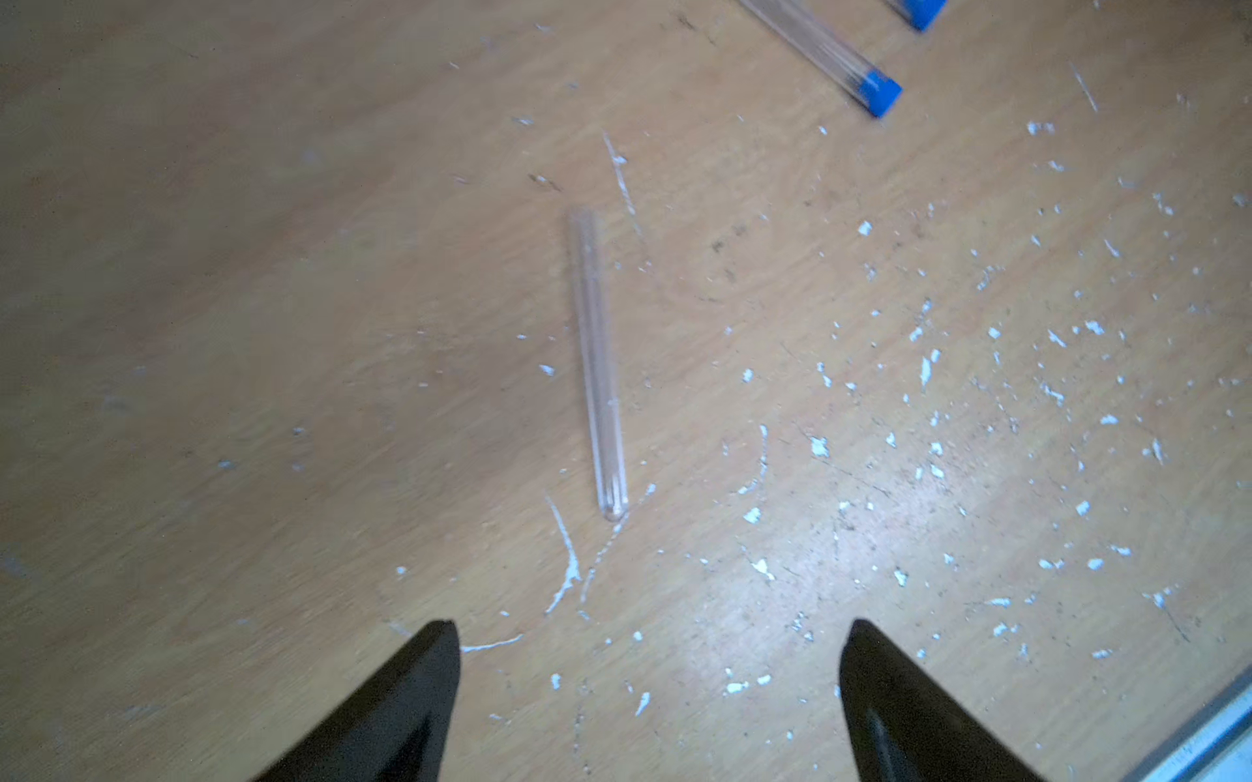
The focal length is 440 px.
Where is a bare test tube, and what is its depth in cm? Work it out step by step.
Pixel: (584, 246)
Opposite edges: (580, 207), (616, 521)
Size in the image = sqrt((616 - 580)**2 + (521 - 207)**2) = 316 px
Actual size ~ 15.6 cm
Depth = focal length * actual size / size in the image = 440 * 15.6 / 316 = 21.7 cm
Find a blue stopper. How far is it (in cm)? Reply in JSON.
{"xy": [880, 90], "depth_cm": 24.0}
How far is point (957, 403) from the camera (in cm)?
24.3
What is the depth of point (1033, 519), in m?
0.24
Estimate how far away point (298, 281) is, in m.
0.22
